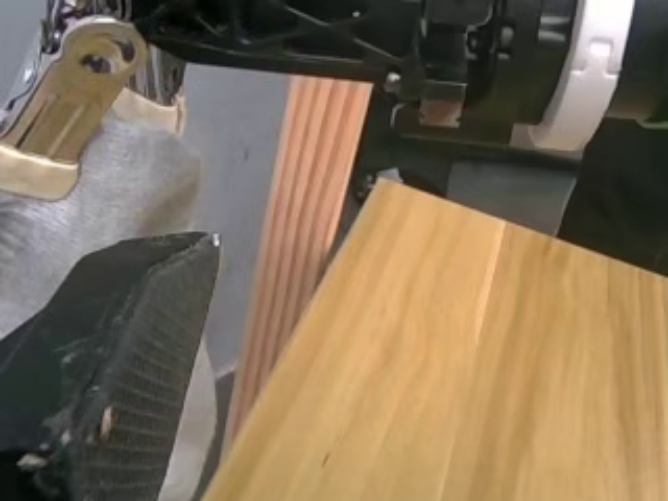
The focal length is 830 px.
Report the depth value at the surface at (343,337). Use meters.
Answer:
0.449 m.
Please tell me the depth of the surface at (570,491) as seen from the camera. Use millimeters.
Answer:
390 mm.
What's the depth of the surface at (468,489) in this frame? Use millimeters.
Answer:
379 mm.
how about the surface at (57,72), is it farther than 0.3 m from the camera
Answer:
No.
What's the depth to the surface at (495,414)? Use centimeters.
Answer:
42.4 cm.
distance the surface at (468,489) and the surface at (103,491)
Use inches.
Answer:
13.0 in.
